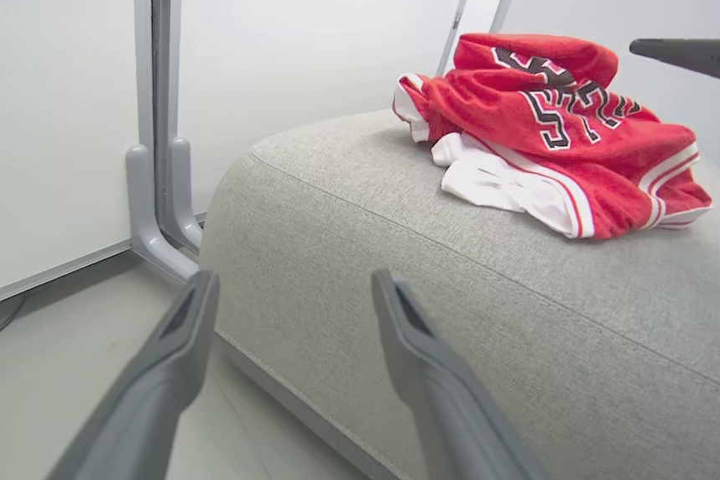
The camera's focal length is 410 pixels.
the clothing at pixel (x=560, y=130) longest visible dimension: 27.5 cm
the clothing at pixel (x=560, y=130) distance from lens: 34.1 cm
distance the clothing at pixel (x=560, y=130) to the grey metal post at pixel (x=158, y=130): 55.5 cm
